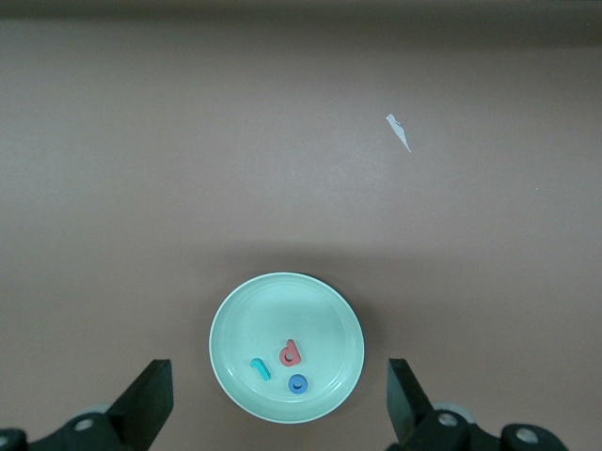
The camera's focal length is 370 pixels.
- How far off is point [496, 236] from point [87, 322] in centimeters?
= 56.0
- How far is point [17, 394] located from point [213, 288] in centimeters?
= 33.3
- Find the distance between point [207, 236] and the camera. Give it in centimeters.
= 48.5
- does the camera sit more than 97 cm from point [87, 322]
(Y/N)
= N.
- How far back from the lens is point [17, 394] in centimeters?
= 52.3
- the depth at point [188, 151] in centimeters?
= 47.8
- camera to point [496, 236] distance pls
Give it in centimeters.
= 45.3
